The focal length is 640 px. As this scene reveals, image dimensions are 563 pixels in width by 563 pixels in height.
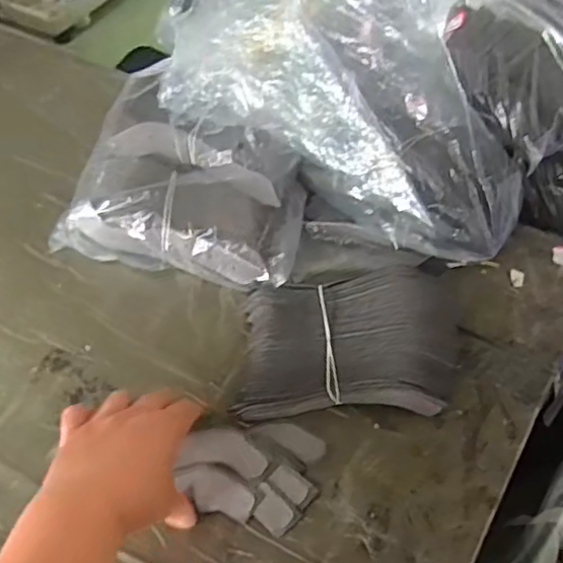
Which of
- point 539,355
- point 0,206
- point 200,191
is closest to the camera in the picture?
point 539,355

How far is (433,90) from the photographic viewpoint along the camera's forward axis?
53.8 centimetres

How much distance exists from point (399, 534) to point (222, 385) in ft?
0.615

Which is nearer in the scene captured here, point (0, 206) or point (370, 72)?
point (370, 72)

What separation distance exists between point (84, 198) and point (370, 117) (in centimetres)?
25.1

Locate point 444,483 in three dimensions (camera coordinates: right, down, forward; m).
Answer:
(0.125, 0.154, 0.464)

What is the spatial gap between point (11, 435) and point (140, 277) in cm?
17.6

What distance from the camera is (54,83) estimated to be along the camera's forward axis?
774 mm

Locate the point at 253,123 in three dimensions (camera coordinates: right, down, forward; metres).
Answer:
(-0.023, -0.139, 0.596)

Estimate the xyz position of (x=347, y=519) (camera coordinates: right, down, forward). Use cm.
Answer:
(4.9, 17.6, 45.5)

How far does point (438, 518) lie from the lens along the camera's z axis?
45.0 cm

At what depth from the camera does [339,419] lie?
1.664ft

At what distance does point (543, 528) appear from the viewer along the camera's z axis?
1.737 ft

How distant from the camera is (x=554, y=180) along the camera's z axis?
0.631 m

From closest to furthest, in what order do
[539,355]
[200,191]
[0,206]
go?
[539,355] → [200,191] → [0,206]

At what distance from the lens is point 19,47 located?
0.814m

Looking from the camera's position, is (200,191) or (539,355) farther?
(200,191)

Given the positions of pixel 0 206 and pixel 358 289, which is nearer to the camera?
pixel 358 289

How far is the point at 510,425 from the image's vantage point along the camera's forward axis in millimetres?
485

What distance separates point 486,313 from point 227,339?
0.752 feet

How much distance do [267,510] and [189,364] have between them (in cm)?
14.8

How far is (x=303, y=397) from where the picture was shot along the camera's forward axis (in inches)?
19.40

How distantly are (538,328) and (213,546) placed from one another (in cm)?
32.4
